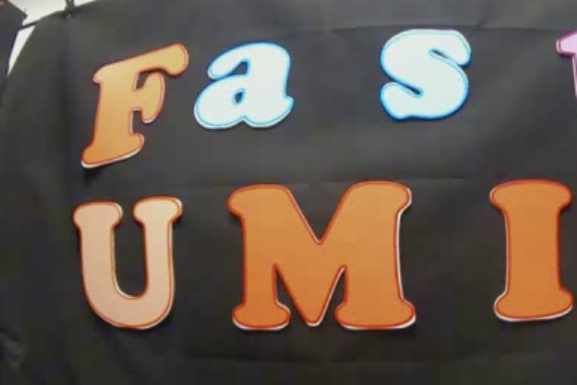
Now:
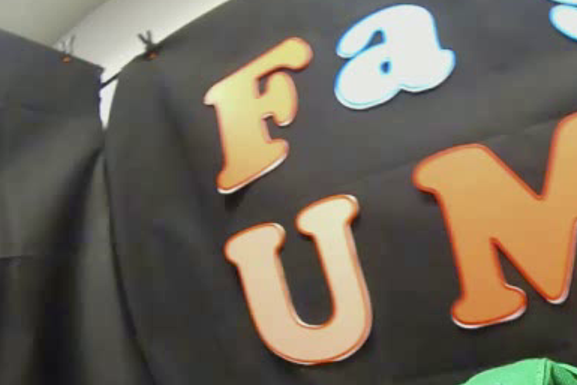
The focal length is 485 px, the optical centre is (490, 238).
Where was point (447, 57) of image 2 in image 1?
[287, 103]
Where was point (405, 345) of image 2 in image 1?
[194, 329]
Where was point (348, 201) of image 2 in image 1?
[175, 204]
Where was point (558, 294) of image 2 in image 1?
[314, 319]
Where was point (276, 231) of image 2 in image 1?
[116, 211]
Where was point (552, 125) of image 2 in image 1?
[346, 186]
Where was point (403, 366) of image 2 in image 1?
[191, 345]
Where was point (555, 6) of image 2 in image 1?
[389, 82]
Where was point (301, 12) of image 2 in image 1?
[196, 21]
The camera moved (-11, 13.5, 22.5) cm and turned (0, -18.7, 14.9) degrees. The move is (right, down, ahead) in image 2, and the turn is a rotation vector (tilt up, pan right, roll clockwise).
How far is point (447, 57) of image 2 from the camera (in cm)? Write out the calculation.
Same point in image 1: (287, 103)
Lens distortion: too large to triangulate
Depth ≈ 85.4 cm
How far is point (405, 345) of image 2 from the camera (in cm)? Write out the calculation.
Same point in image 1: (194, 329)
Lens distortion: too large to triangulate
Depth ≈ 82.8 cm
